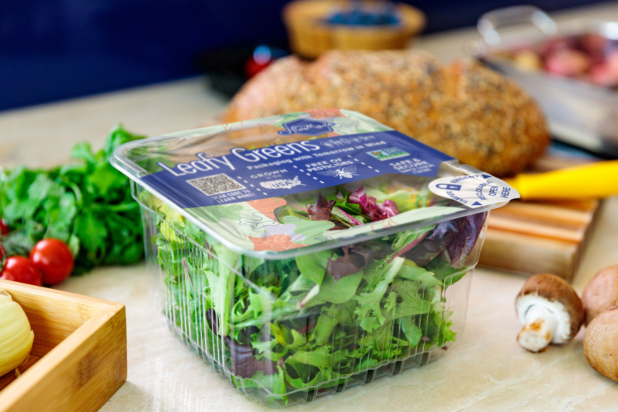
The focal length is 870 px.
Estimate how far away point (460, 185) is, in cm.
47.3
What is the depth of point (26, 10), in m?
0.891
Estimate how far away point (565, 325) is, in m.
0.513
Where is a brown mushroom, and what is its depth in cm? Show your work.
Location: (547, 312)
Edge pixels: (540, 350), (554, 274)
Apparent span = √((554 − 540)² + (350 − 274)²) = 77 px
True span ≈ 4.5 cm
Distance from the camera = focal length × true span ÷ apparent span = 870 × 4.5 ÷ 77 = 50.8 cm
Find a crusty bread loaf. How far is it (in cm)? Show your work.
Location: (410, 101)
Edge pixels: (252, 79), (546, 129)
Apparent span = √((546 − 252)² + (129 − 79)²) = 298 px
True span ≈ 25.5 cm
Distance from the camera = focal length × true span ÷ apparent span = 870 × 25.5 ÷ 298 = 74.4 cm
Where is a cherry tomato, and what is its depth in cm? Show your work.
Location: (52, 260)
Edge pixels: (42, 239), (61, 281)
Apparent span = √((61 − 42)² + (281 − 239)²) = 46 px
True span ≈ 2.9 cm
Distance from the camera = focal length × true span ÷ apparent span = 870 × 2.9 ÷ 46 = 54.8 cm
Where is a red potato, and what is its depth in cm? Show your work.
Location: (568, 62)
Edge pixels: (545, 64), (590, 62)
Apparent span = √((590 − 545)² + (64 − 62)²) = 45 px
True span ≈ 5.0 cm
Distance from the camera = focal length × true span ÷ apparent span = 870 × 5.0 ÷ 45 = 96.7 cm
